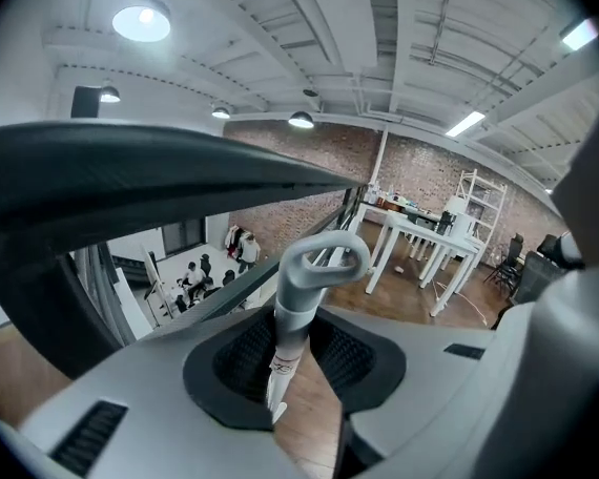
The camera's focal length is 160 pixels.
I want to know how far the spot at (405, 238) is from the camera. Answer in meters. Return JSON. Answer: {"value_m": 3.481}
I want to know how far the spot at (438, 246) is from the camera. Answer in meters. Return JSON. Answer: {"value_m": 1.647}
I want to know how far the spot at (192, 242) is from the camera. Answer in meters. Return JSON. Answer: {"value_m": 6.119}
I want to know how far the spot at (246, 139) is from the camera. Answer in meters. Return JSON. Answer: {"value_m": 4.715}
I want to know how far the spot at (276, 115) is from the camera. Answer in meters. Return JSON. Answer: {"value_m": 4.020}
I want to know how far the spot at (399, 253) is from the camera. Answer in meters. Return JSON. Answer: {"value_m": 2.611}
